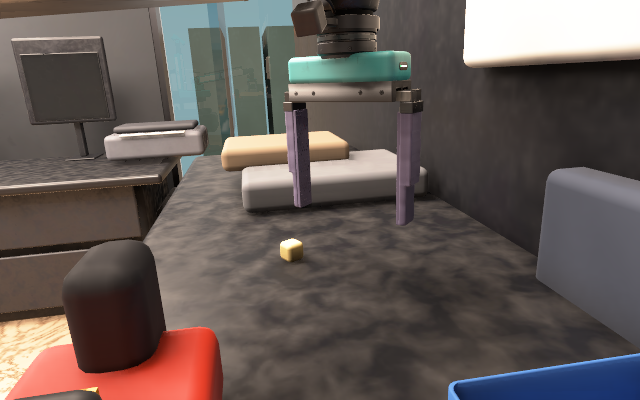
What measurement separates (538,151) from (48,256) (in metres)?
2.297

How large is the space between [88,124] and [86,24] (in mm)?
630

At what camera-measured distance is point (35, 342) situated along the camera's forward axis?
2.023 m

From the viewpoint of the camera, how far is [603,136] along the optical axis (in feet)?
1.411

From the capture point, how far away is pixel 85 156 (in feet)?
8.489

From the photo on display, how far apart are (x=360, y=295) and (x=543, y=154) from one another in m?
0.288

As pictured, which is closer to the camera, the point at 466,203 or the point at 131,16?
the point at 466,203

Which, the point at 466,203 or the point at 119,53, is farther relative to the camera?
the point at 119,53

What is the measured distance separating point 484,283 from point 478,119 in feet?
0.945

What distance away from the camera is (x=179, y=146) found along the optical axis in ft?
7.573

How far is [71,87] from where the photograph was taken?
2.420 meters

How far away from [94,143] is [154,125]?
2.644 feet

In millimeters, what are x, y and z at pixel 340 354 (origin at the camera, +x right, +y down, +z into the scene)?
(18, 138, 375)

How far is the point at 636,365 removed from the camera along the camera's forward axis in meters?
0.284

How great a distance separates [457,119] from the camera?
72.6cm

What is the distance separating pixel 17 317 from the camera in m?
2.198

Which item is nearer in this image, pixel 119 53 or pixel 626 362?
pixel 626 362

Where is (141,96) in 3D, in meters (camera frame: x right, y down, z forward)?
(-1.203, -0.697, 2.823)

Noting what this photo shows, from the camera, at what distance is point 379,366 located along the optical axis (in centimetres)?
35.7

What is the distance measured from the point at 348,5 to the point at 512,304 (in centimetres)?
34.8

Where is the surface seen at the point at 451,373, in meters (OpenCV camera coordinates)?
(0.108, 0.143, 0.345)

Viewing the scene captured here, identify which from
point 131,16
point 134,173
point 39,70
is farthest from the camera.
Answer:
point 131,16

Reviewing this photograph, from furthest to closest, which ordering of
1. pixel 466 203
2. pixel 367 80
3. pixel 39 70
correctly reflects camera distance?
pixel 39 70 → pixel 466 203 → pixel 367 80
